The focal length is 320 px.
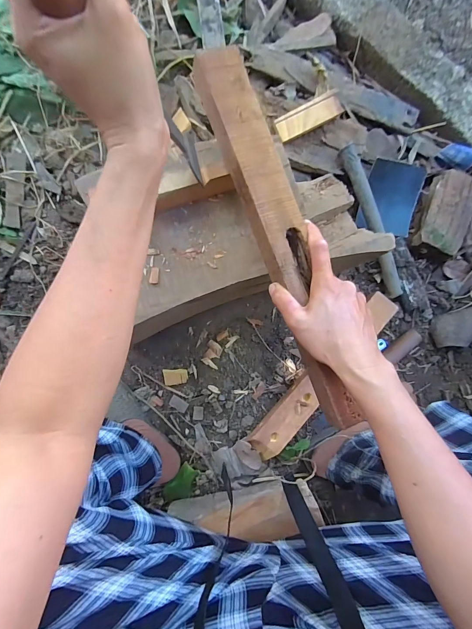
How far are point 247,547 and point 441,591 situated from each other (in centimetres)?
22.9

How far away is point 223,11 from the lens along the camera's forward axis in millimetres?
572

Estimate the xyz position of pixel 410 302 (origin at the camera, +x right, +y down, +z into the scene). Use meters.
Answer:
(0.330, -0.022, 0.593)

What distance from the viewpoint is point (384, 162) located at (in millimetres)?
566

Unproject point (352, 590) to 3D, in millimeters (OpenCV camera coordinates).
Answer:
(122, 287, 320)

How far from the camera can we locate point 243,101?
339mm

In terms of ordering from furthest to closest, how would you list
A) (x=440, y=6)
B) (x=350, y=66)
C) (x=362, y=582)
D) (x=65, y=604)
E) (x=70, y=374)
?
1. (x=440, y=6)
2. (x=350, y=66)
3. (x=362, y=582)
4. (x=65, y=604)
5. (x=70, y=374)

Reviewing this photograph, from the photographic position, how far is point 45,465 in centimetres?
18.6

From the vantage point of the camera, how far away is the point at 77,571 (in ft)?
0.841

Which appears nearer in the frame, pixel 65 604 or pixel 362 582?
pixel 65 604

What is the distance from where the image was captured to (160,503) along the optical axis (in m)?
0.574

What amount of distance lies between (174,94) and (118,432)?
1.850 feet

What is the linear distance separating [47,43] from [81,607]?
400 mm

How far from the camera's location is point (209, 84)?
33.1cm

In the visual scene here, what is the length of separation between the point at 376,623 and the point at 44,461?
0.343 metres

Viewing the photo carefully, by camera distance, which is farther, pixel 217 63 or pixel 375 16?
pixel 375 16

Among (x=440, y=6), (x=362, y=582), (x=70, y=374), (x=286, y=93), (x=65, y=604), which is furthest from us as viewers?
(x=440, y=6)

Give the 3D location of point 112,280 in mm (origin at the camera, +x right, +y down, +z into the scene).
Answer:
(-87, -24, 225)

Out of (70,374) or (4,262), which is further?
(4,262)

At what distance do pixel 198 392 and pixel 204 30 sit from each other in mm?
636

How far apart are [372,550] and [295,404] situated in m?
0.227

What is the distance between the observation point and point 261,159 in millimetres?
341

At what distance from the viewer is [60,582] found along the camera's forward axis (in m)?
0.243
